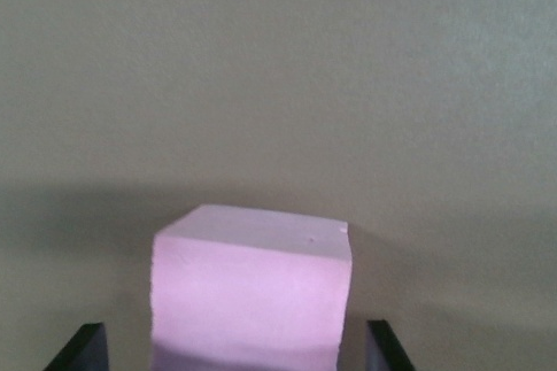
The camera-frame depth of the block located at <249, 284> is 13.5 centimetres.
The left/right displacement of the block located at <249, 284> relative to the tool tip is 0.5 centimetres to the right.
